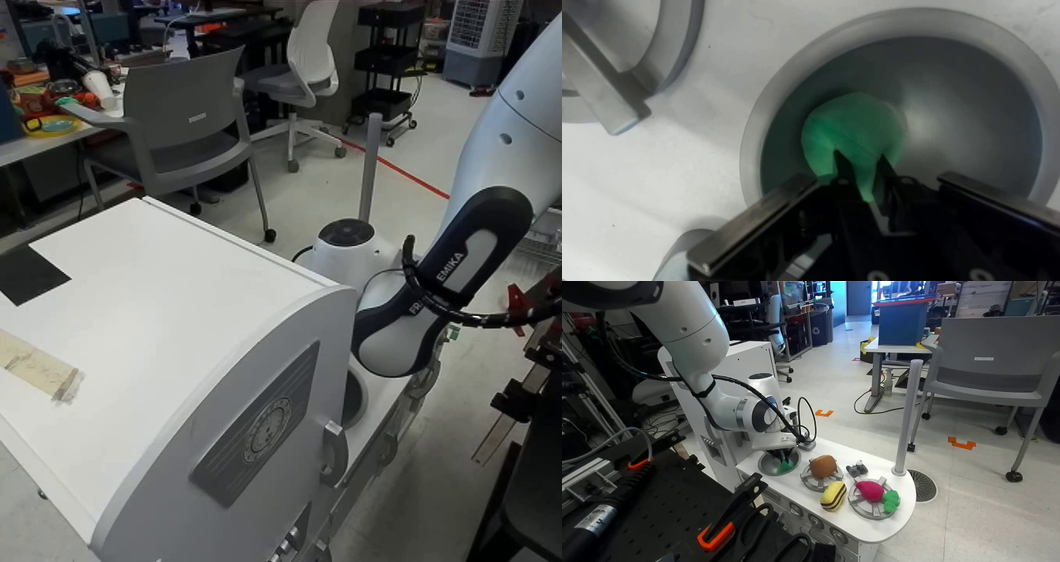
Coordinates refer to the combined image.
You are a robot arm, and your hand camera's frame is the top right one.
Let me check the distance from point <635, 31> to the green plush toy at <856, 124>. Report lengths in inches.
About 4.4 in.
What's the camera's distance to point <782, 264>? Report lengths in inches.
About 4.0 in.
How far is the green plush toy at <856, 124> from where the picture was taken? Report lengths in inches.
About 5.7 in.
